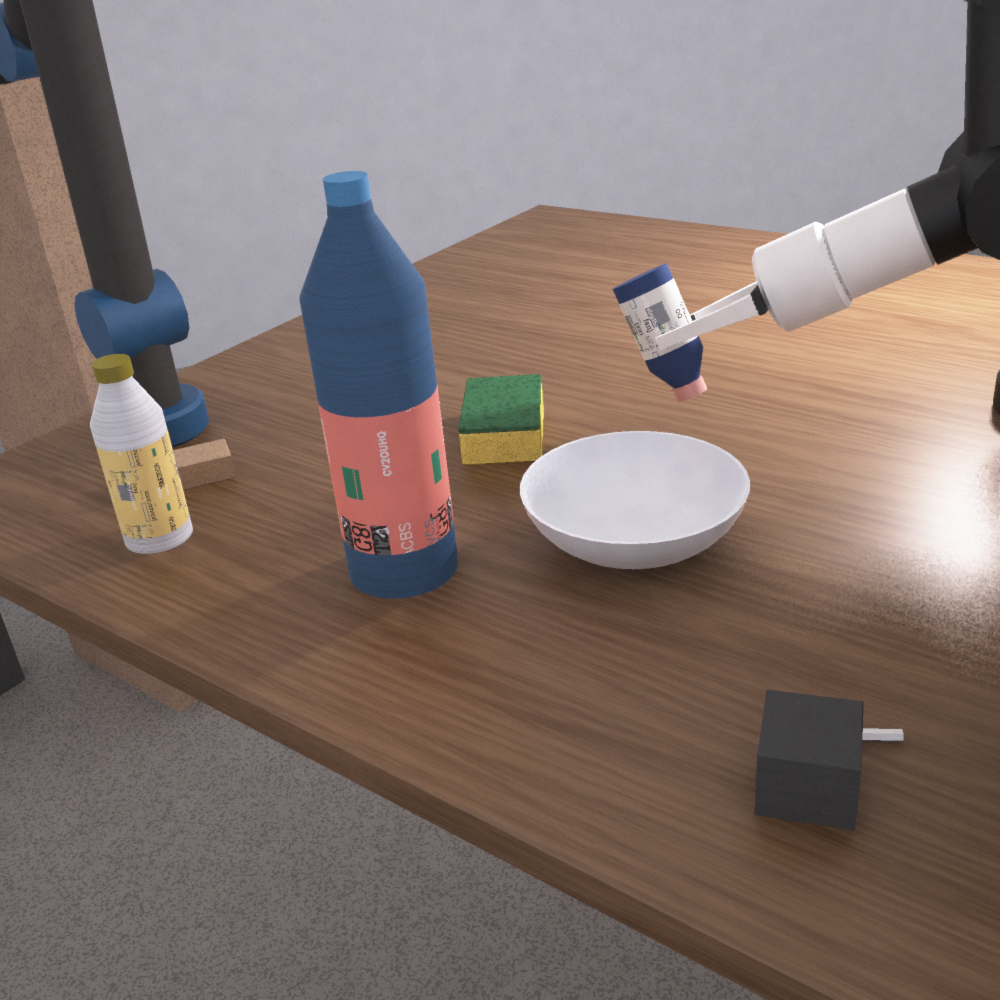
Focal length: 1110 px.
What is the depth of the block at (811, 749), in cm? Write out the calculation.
True size ≈ 7.2 cm
Edge pixels: (802, 822), (818, 696)
Apparent size = √((818 - 802)² + (822 - 696)²) = 127 px
Depth = focal length × true size / apparent size = 1110 × 7.2 / 127 = 62.9 cm
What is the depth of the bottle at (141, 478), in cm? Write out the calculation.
True size ≈ 16.9 cm
Edge pixels: (109, 355), (161, 551)
Apparent size = √((161 - 109)² + (551 - 355)²) = 203 px
Depth = focal length × true size / apparent size = 1110 × 16.9 / 203 = 92.4 cm
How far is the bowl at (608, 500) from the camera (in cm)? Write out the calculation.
True size ≈ 17.5 cm
Edge pixels: (522, 500), (745, 500)
Apparent size = 745 - 522 = 223 px
Depth = focal length × true size / apparent size = 1110 × 17.5 / 223 = 87.1 cm
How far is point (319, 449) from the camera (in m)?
1.08
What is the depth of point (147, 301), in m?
1.06
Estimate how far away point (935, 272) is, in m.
1.37
